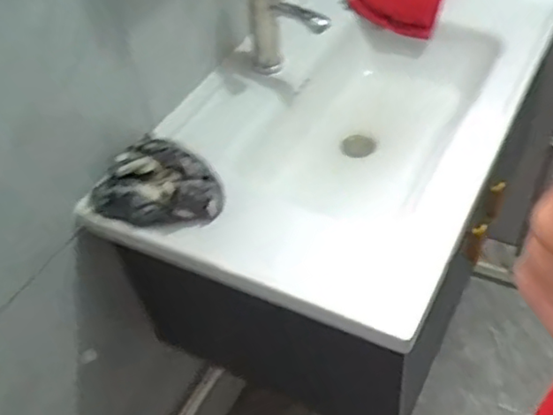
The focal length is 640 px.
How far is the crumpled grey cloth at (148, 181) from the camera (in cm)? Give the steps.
Edge pixels: (89, 193), (223, 193)
Real span ~ 17.8 cm
Span in pixels = 223 - 89 = 134 px
Distance = focal length * real span / span in pixels = 640 * 17.8 / 134 = 85.0 cm
